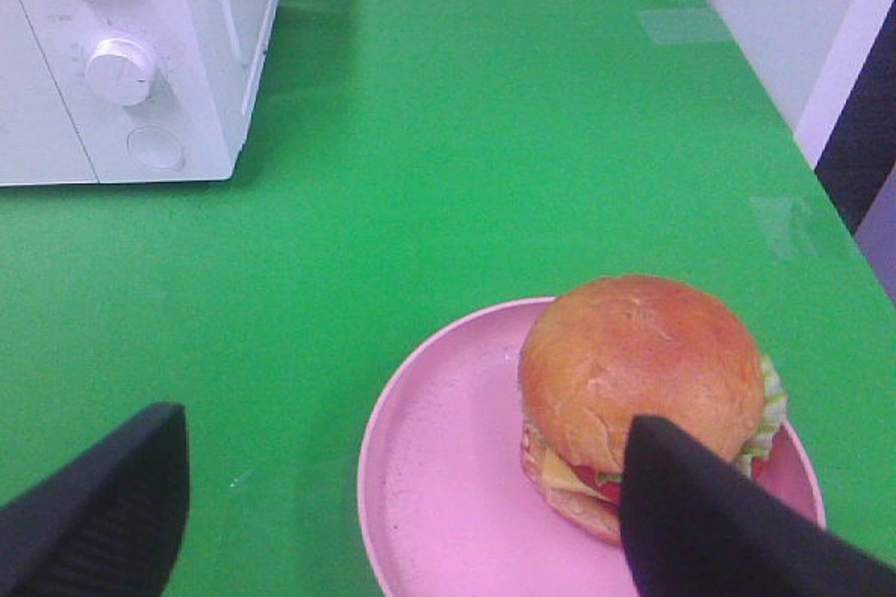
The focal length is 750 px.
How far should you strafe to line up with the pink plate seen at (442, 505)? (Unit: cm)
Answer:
right: 1.9 cm
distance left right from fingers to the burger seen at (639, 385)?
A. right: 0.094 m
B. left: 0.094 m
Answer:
A
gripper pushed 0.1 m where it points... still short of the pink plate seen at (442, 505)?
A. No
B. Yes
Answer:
B
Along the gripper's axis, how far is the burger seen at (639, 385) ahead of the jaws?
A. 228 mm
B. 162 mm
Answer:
B
